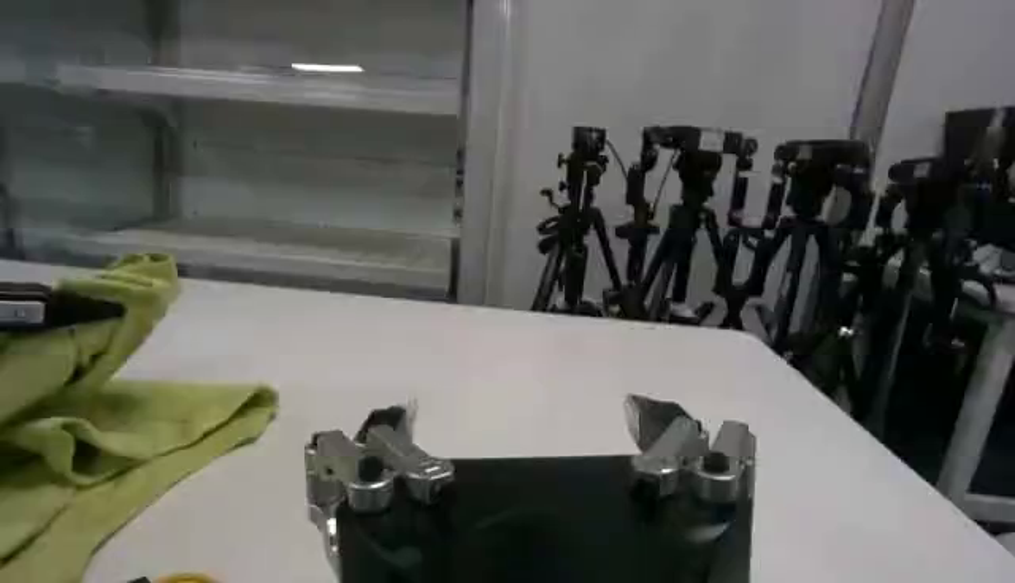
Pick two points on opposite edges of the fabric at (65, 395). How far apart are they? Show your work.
Physical span ≈ 12.2 cm
Opposite edges: (18, 336), (152, 503)
Span in the image = sqrt((152 - 18)^2 + (503 - 336)^2) = 214 px
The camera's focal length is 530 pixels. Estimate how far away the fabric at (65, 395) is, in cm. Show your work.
Depth = focal length * physical span / span in the image = 530 * 12.2 / 214 = 30.2 cm
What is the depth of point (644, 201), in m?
1.18
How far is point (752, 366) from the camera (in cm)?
57.9
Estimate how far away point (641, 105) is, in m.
1.54
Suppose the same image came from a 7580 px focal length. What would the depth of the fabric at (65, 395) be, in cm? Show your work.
Depth = focal length * physical span / span in the image = 7580 * 12.2 / 214 = 432.1 cm
